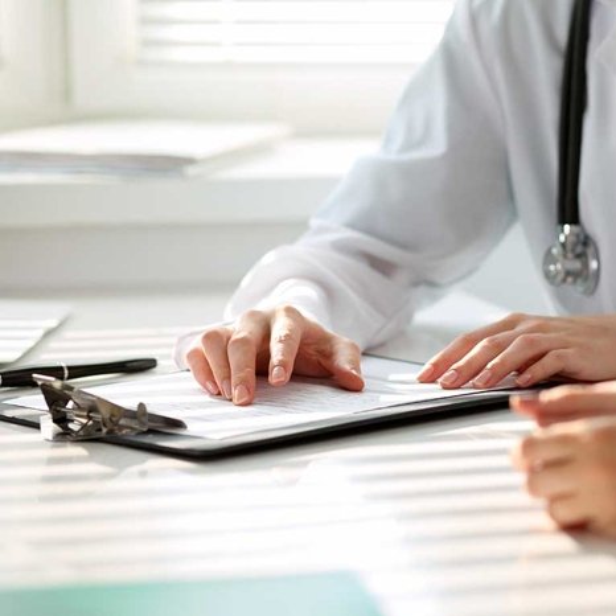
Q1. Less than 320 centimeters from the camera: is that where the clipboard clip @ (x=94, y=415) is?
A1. yep

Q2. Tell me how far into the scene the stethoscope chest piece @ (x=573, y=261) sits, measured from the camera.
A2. Estimated at 175 centimeters.

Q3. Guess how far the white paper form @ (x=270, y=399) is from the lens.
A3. Roughly 146 centimeters.

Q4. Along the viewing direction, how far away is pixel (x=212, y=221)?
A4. The depth is 205 centimeters.

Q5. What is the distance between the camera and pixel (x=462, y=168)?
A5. That's 180 centimeters.

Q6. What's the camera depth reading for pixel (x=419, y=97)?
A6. 183 centimeters or so.

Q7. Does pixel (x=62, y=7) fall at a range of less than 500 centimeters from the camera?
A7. yep

